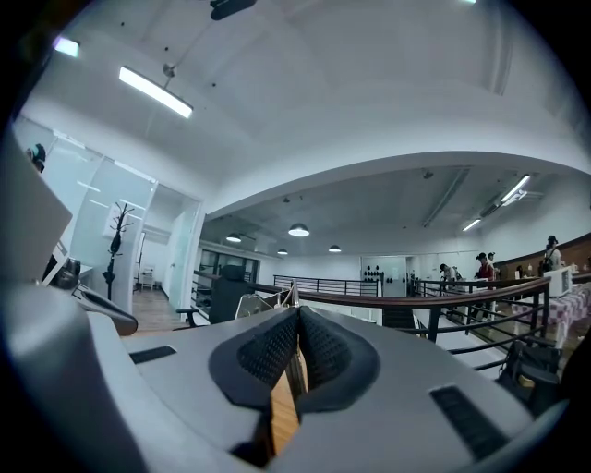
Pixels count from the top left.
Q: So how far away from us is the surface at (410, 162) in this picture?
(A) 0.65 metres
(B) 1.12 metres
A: (B) 1.12 metres
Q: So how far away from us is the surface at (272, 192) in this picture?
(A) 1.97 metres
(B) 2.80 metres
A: (A) 1.97 metres
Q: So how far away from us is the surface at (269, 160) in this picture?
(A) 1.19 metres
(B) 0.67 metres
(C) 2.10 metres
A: (C) 2.10 metres
